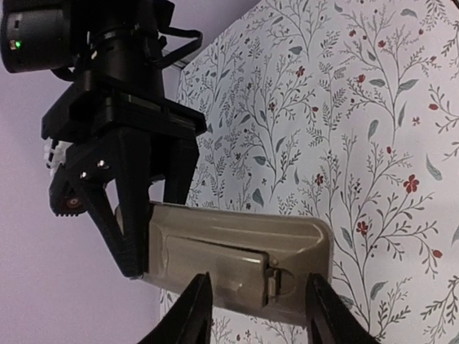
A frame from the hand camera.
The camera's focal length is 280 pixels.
Seen from the wrist camera, the remote control at [237, 258] is offset from the fingertips by 9 mm to the left.
The remaining forward travel before the fingers are even with the remote control at [237, 258] is 15 mm.
